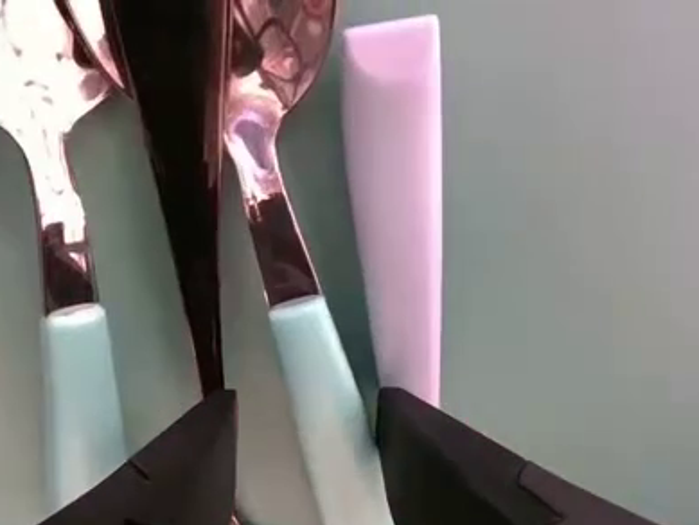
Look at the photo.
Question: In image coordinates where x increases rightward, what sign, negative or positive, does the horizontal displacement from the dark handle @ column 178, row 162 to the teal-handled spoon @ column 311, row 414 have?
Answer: positive

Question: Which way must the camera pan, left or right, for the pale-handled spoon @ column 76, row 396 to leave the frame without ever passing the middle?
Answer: right

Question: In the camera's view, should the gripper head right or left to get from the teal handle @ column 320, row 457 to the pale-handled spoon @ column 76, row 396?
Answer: left

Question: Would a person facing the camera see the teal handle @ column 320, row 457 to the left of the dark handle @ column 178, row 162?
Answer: yes

